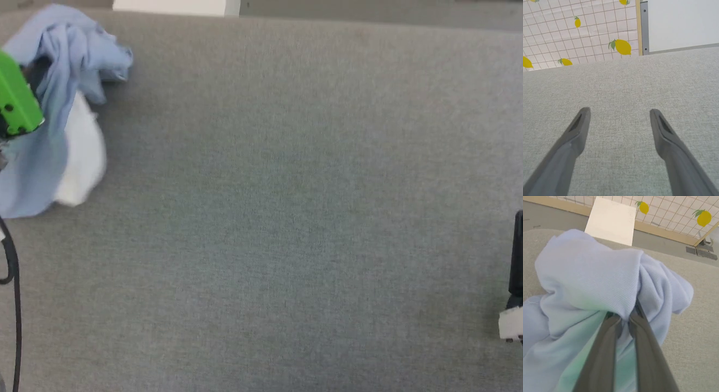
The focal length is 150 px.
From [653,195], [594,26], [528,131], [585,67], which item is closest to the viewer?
[653,195]

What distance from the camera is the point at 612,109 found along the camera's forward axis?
182 mm

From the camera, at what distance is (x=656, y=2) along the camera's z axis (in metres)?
0.810

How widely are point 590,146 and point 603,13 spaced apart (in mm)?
706

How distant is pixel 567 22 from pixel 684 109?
743 mm

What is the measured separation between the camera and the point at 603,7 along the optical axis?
2.220ft

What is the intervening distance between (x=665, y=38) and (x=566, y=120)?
36.07 inches

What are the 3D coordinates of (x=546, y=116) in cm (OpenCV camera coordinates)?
(-9.6, 2.4, 18.9)

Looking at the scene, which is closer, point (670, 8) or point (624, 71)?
point (624, 71)

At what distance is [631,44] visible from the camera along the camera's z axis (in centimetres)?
78.0

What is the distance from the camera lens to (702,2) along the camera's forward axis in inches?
31.72

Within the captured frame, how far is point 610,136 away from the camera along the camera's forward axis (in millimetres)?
151

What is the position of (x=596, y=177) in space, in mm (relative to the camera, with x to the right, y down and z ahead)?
(-20, 64, 119)

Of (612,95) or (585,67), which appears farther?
(585,67)

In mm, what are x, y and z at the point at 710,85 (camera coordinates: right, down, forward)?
(119, -16, 203)

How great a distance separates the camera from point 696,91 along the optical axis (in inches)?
7.64

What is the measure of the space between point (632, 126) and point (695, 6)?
0.934 meters

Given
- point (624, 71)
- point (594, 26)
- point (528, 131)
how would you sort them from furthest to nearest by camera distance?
point (594, 26) > point (624, 71) > point (528, 131)

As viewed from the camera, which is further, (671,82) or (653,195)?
(671,82)

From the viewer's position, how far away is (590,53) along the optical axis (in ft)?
2.671

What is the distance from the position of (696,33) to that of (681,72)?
2.746ft

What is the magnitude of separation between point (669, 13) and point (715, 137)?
0.887 metres

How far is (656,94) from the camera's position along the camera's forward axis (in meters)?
0.197
